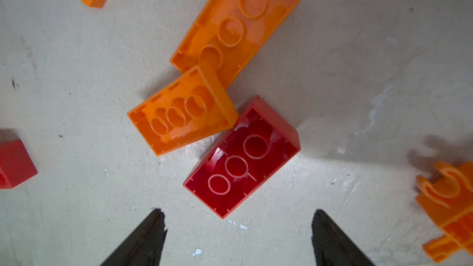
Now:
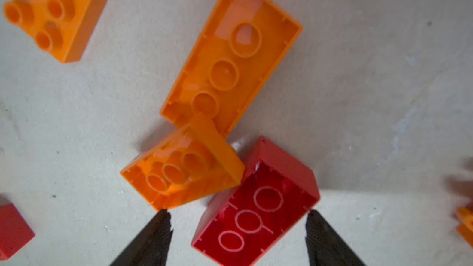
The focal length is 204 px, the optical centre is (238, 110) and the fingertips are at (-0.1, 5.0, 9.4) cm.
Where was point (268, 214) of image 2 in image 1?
[254, 161]
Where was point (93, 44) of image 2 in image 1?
out of view
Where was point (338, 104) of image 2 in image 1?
[327, 74]
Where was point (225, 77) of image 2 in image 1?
[231, 35]
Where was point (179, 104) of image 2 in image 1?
[187, 56]
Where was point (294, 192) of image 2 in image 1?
[279, 142]
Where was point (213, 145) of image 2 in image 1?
[215, 91]
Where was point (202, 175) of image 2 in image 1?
[201, 119]
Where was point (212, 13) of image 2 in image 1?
out of view
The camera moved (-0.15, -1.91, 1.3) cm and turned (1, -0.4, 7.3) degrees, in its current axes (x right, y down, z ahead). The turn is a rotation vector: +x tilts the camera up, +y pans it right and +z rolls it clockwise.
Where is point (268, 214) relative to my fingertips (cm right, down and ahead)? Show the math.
In image 1: (254, 161)
Lens distortion: small
With the camera's turn undone = (254, 161) rotated by (-1, 0.4, -7.3) degrees = (262, 162)
Shift in y = 162 - 214 = -52 px
Pixels from centre = 162 - 110 = 52 px
Depth = (focal length * move down - pixels from centre * move ahead) / shift = (204 * (-1.91) - 52 * 1.3) / (-52) = (-389.64 - 67.6) / (-52) = -457.24 / (-52) = 8.8 cm
Right of the camera ~ 1.3 cm
Down from the camera ~ 4.2 cm
From the fingertips = (right, down, depth) - fingertips = (1.3, 4.2, 8.8) - (-0.1, 5.0, 9.4) = (1.4, -0.8, -0.6) cm
Between the fingers? maybe
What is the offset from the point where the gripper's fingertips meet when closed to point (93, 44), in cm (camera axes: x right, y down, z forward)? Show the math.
In image 1: out of view, so can't triangulate
Depth ~ 10.4 cm
Right of the camera ~ -7.4 cm
Down from the camera ~ -3.1 cm
From the fingertips = (right, down, depth) - fingertips = (-7.4, -3.1, 10.4) - (-0.1, 5.0, 9.4) = (-7.3, -8.1, 1.0) cm
Between the fingers? no
